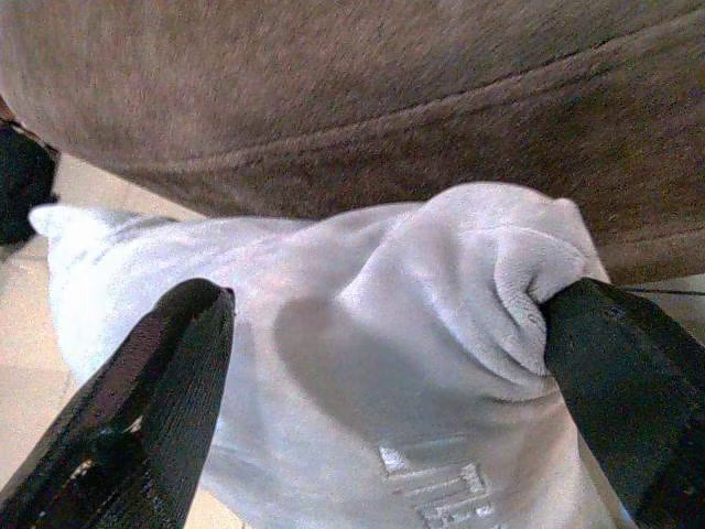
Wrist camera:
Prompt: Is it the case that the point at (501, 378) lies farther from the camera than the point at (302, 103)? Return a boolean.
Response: false

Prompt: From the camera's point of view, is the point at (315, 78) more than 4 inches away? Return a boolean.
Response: true

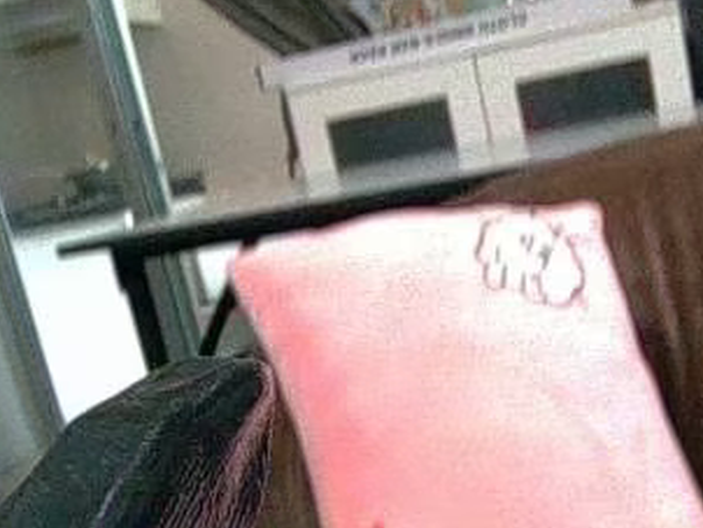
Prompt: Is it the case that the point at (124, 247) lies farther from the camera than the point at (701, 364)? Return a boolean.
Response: true

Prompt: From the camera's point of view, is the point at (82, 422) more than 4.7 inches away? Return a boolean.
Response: false

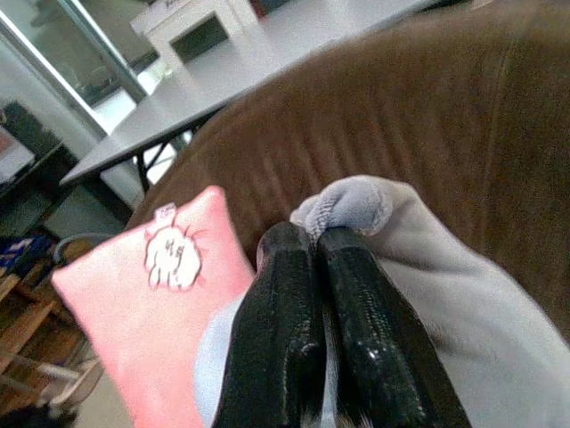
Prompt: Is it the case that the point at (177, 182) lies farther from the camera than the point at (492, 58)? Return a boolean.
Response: true

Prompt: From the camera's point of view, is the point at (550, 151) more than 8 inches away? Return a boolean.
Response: true

